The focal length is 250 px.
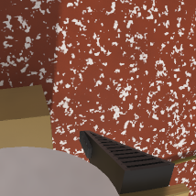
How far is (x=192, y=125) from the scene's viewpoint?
27.4 cm

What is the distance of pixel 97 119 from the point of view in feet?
0.77

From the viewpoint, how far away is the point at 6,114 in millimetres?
146

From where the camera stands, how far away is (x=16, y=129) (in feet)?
0.47
